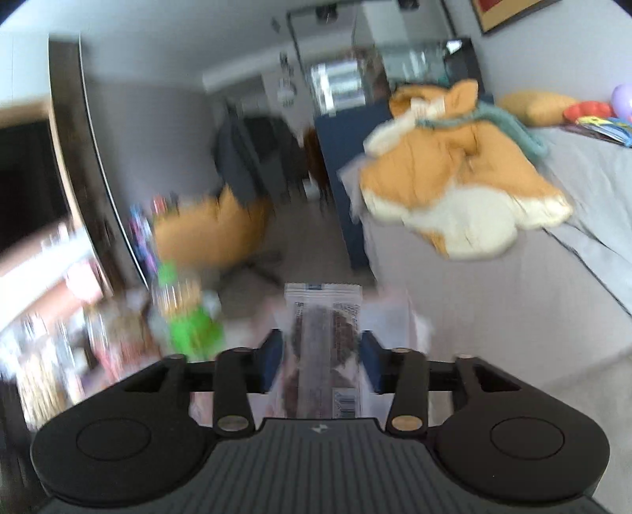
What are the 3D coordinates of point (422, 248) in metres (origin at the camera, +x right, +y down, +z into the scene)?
(0.268, -0.051, 0.742)

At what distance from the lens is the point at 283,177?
138.9cm

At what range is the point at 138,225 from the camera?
2.686 meters

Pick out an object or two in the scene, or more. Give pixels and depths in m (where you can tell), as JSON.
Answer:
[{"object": "dark chair", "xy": [252, 157], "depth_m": 1.301}, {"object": "clear snack packet", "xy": [324, 339]}]

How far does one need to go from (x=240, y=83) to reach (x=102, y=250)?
12.878 ft

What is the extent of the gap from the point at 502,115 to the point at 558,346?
2.606 feet

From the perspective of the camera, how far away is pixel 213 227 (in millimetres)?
1480

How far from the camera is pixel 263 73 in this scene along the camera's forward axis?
4184mm

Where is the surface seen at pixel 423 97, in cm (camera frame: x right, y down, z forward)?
(43.4, -71.6, 103.8)

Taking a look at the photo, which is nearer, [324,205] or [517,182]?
[517,182]

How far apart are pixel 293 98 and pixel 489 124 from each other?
4370mm

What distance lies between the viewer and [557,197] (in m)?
0.606

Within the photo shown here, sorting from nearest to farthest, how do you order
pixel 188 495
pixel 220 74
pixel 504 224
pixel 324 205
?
pixel 188 495
pixel 504 224
pixel 324 205
pixel 220 74

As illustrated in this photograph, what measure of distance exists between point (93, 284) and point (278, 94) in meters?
4.129

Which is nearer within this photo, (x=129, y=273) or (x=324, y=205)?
(x=129, y=273)

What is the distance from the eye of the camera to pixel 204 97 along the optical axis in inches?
164.60

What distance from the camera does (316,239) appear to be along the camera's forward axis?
7.703ft

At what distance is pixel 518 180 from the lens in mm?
621
